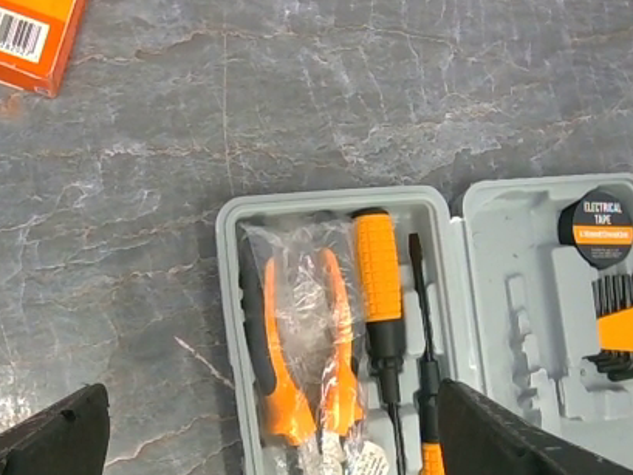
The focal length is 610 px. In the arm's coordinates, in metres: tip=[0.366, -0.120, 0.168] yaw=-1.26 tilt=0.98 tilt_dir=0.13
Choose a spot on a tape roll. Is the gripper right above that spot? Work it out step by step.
Tape roll: at (601, 222)
Where the gripper would land: (196, 392)
Offset right in the image ~ 0.224 m
Offset up in the image ~ 0.094 m
Image right, in the arm's axes = (cos(yaw), sin(yaw)) = (cos(-1.26), sin(-1.26)) = (0.306, -0.952)
Image up, in the arm's axes = (-sin(yaw), cos(yaw)) = (0.952, 0.306)
Move = offset right * image right + offset up * image up = 0.224 * (0.306, -0.952) + 0.094 * (0.952, 0.306) = (0.158, -0.184) m
New position = tip + move = (0.366, -0.120) + (0.158, -0.184) = (0.524, -0.304) m
Length of the move = sqrt(0.158**2 + (-0.184)**2) = 0.243 m
Lined up (within 0.02 m)? 0.243 >= 0.02, so no
